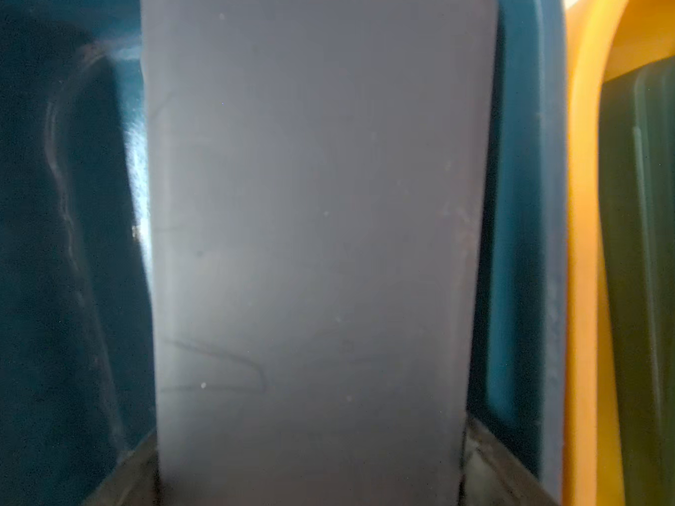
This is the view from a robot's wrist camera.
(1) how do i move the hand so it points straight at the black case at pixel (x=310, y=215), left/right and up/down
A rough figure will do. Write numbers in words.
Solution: Zero centimetres left; six centimetres up.
